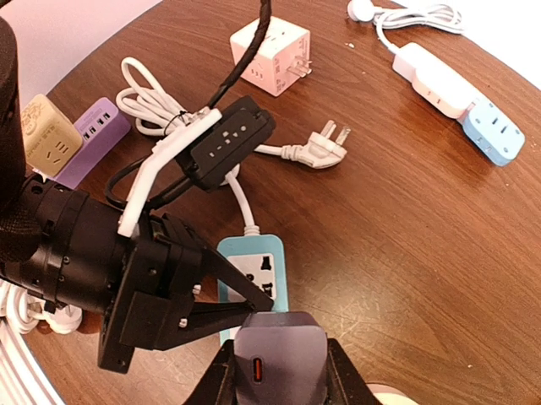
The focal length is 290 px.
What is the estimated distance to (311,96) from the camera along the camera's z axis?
0.962 ft

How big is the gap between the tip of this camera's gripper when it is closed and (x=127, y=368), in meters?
0.066

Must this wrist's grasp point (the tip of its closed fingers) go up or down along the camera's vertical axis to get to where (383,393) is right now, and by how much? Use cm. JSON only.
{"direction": "down", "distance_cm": 8.0}

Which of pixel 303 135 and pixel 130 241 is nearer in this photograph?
pixel 130 241

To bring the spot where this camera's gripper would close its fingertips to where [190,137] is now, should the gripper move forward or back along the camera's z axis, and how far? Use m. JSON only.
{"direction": "forward", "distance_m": 0.031}

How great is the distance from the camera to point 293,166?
0.262 metres

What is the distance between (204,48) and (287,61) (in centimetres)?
14.6

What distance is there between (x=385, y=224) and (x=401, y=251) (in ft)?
0.094

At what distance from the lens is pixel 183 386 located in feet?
0.634

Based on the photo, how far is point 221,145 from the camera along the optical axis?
132mm

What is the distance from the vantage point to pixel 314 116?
28.3 cm

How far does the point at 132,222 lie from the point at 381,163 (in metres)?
0.222

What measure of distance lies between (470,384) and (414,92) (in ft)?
1.022

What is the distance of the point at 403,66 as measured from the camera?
28.7 centimetres

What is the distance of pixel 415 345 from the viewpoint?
19.5cm

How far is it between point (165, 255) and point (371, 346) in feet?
0.593

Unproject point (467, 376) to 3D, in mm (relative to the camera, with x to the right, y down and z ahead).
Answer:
(168, 153, 177)

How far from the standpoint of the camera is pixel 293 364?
0.245 ft

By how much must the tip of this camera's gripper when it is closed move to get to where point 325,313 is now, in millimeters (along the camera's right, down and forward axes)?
(39, 34, 119)

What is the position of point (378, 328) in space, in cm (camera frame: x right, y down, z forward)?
(8.3, 10.2, 20.3)

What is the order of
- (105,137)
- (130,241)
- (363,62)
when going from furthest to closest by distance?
(363,62) > (105,137) > (130,241)

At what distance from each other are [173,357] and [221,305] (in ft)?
0.292

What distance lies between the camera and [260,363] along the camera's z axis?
75 mm

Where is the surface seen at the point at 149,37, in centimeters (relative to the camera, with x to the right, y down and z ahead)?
(-19.4, -25.3, 36.6)

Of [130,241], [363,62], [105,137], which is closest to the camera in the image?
[130,241]

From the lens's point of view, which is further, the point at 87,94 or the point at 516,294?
the point at 87,94

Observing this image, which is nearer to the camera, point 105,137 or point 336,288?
point 336,288
